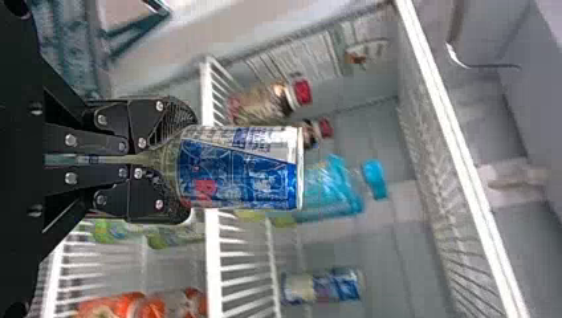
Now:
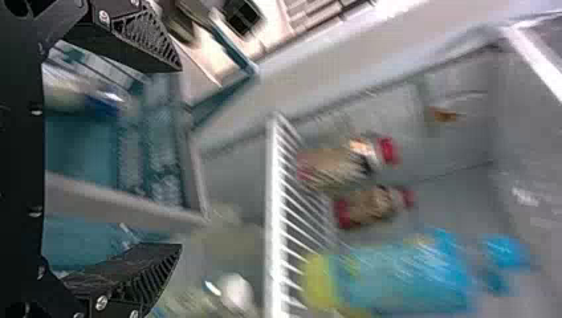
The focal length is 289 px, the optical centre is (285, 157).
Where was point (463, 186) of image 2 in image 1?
[375, 117]
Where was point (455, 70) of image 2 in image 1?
[362, 21]
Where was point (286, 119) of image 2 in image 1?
[219, 63]
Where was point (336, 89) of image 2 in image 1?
[261, 35]
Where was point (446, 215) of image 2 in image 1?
[359, 141]
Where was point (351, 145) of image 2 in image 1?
[273, 87]
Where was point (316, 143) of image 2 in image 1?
[248, 83]
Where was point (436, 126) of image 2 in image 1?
[351, 68]
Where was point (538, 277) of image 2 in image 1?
[415, 185]
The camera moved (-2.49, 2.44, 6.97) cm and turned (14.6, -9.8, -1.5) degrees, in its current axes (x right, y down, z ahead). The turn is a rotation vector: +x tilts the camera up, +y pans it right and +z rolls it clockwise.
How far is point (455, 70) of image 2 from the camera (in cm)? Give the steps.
Match in image 1: (362, 21)
Lens distortion: small
With the camera's turn undone = (362, 21) rotated by (-14.6, 9.8, 1.5) degrees = (412, 100)
Disparity in x = 412 - 455 = -43 px
Pixels from centre = 412 - 285 = 127 px
Depth = (focal length * move right - pixels from centre * move ahead) / disparity = (289 * (-2.49) - 127 * 6.97) / (-43) = (-719.61 - 885.19) / (-43) = -1604.8 / (-43) = 37.3 cm
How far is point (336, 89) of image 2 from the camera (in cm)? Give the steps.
Match in image 1: (261, 35)
Lens distortion: small
With the camera's turn undone = (261, 35) rotated by (-14.6, 9.8, 1.5) degrees = (313, 115)
Disparity in y = 115 - 89 = 26 px
Pixels from centre = 115 - 157 = -42 px
Depth = (focal length * move down - pixels from centre * move ahead) / disparity = (289 * 2.44 - (-42) * 6.97) / 26 = (705.16 - (-292.74)) / 26 = 997.9 / 26 = 38.4 cm
